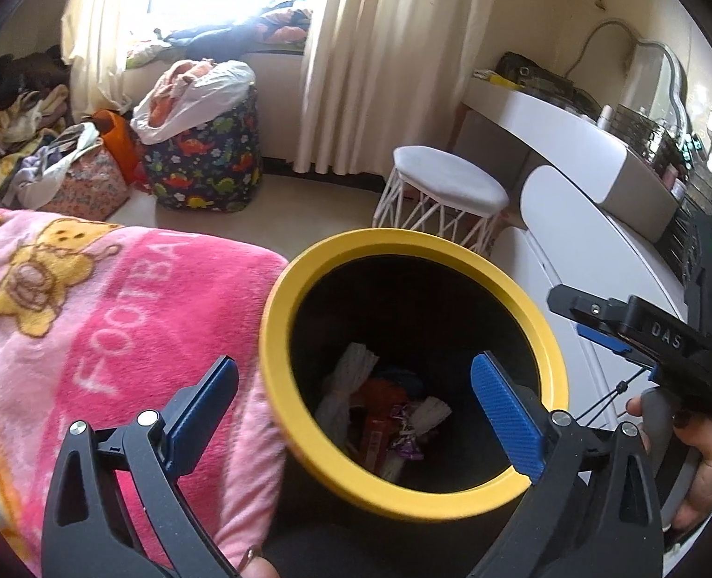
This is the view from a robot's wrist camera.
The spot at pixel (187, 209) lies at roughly 101 centimeters from the camera.
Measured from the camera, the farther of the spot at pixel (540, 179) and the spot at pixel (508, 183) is the spot at pixel (508, 183).
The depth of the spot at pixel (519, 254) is 64 centimeters.
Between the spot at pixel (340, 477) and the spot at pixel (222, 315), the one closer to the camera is the spot at pixel (340, 477).
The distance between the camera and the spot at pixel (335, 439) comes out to 32 centimeters.
